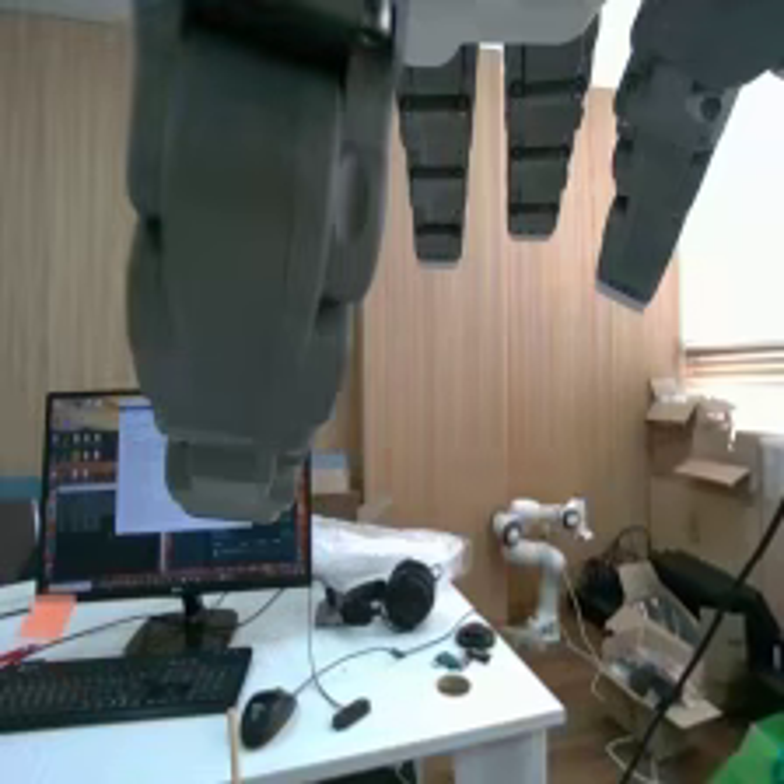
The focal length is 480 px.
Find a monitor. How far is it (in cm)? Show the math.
Position in the image: (113, 526)
Edge pixels: (45, 518), (311, 527)
Size in the image = √((311 − 45)² + (527 − 518)²) = 266 px
True size ≈ 53.0 cm
Depth = focal length × true size / size in the image = 480 × 53.0 / 266 = 95.6 cm
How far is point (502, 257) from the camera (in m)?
2.819
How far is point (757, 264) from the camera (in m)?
2.764
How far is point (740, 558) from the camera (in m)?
2.518
